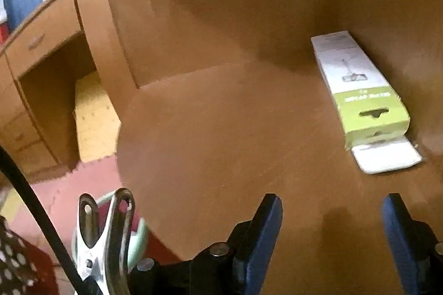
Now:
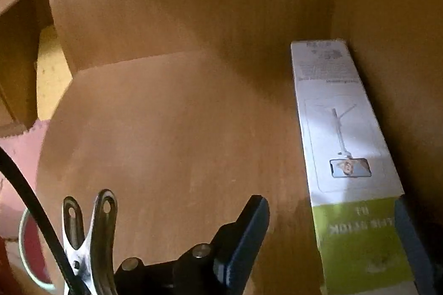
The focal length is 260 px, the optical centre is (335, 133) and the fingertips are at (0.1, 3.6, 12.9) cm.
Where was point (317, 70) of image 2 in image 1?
[330, 44]
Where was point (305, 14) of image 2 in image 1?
[319, 19]
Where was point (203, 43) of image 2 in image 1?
[246, 51]
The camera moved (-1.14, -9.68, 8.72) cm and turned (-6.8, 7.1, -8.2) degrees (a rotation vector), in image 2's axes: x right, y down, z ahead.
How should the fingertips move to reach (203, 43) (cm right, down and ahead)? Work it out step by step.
In image 1: (246, 51)
Lens distortion: noticeable, but triangulation still works here
With the camera's turn undone = (246, 51) rotated by (6.8, -7.1, 8.2) degrees = (219, -5)
Disparity in y = -5 − 43 = -48 px
Pixels from centre = -5 − 133 = -138 px
Depth = (focal length × move down − pixels from centre × move ahead) / disparity = (260 × (-9.68) − (-138) × 8.72) / (-48) = (-2516.8 − (-1203.36)) / (-48) = -1313.44 / (-48) = 27.4 cm
Right of the camera ≈ -16.1 cm
Down from the camera ≈ -11.0 cm
Offset = (right, down, depth) − fingertips = (-16.1, -11.0, 27.4) − (0.1, 3.6, 12.9) = (-16.2, -14.6, 14.5) cm
Between the fingers? no
